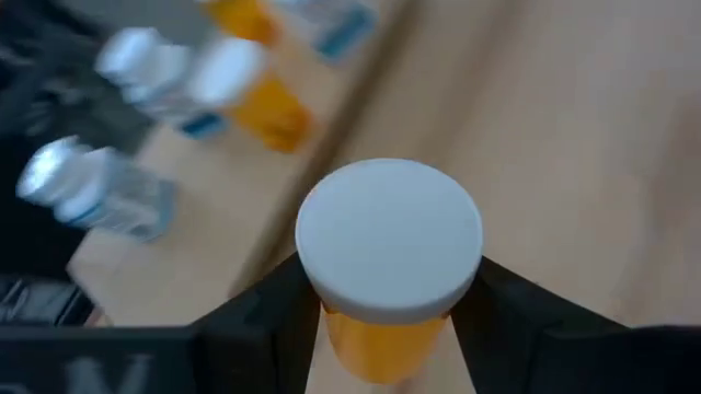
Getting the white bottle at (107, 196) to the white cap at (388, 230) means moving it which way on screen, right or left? right
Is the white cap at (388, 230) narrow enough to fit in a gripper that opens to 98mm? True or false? true
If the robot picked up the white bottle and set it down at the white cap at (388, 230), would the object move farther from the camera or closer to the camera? closer
